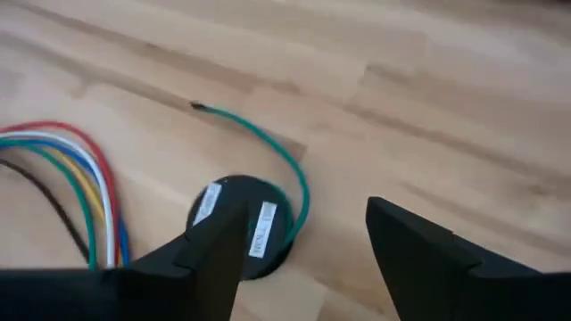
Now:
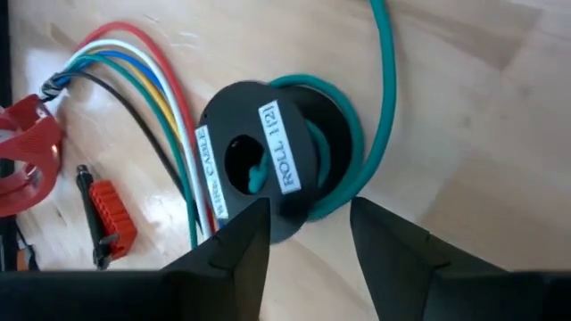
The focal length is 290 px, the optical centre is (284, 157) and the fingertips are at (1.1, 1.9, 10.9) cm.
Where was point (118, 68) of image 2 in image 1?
[45, 155]
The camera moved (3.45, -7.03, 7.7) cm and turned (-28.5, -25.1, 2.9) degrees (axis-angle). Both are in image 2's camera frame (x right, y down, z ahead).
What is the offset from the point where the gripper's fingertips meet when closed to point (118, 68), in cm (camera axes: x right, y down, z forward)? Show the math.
Match in image 1: (45, 155)
Lens distortion: small
Corrected for the turn = (45, 155) rotated by (28.5, 25.1, -2.9) degrees = (193, 22)
Disparity in x = 193 − 118 = 75 px
Pixels from centre = 193 − 284 = -91 px
Depth = (focal length × move right − pixels from centre × move ahead) / disparity = (290 × 3.45 − (-91) × 7.7) / 75 = (1000.5 − (-700.7)) / 75 = 1701.2 / 75 = 22.7 cm
Right of the camera ≈ -13.2 cm
Down from the camera ≈ -7.1 cm
From the fingertips = (right, down, depth) − fingertips = (-13.2, -7.1, 22.7) − (1.1, 1.9, 10.9) = (-14.3, -9.0, 11.8) cm
If I closed now, would that point be between the fingertips? no
